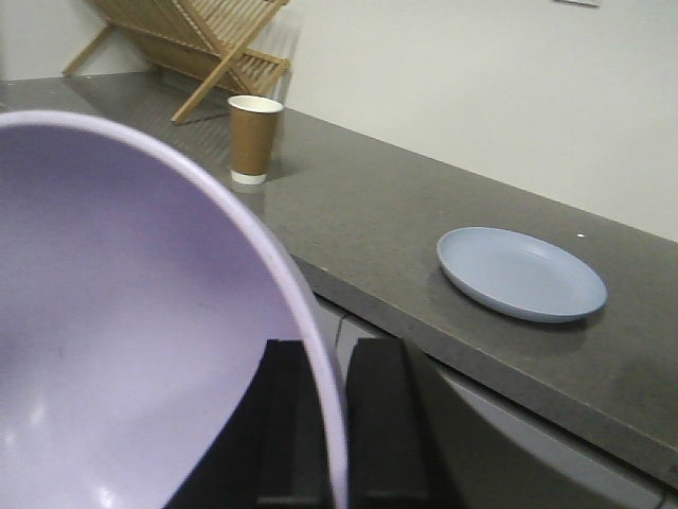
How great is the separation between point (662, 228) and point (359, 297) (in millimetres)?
661

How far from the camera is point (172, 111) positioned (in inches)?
47.11

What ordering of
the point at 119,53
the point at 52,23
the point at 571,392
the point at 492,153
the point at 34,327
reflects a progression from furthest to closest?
the point at 119,53 > the point at 52,23 > the point at 492,153 > the point at 571,392 > the point at 34,327

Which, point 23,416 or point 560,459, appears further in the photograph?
point 560,459

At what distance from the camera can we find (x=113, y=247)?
14.7 cm

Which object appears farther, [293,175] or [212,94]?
[212,94]

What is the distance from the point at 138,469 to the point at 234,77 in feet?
3.88

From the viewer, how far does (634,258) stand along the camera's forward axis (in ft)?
2.83

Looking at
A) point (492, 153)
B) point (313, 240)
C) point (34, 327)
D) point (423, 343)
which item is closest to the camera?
point (34, 327)

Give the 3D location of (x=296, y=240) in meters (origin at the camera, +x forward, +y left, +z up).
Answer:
(0.748, 0.061, -0.004)

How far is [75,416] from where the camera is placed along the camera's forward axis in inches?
6.27

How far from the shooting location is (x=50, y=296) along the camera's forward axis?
0.504 ft

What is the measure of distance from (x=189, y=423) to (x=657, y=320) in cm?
71.2

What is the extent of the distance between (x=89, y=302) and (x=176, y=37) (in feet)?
3.86

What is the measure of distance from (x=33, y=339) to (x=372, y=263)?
58.2 cm

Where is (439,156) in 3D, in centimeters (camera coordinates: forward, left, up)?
(120.0, -22.8, 18.5)

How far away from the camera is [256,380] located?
99mm

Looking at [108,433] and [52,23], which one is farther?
[52,23]

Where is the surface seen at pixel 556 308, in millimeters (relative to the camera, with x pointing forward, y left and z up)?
(667, -274, -89)

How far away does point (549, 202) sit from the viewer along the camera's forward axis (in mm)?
1056

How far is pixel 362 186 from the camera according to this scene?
0.97 metres

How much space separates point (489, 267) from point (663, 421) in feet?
0.91

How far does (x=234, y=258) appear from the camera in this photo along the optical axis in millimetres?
135
